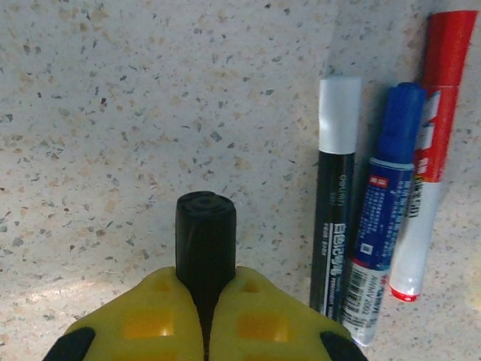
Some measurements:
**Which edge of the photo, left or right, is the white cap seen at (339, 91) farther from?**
left

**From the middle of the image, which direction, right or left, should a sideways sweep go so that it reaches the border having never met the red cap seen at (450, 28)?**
left

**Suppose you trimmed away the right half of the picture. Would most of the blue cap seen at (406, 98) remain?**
no

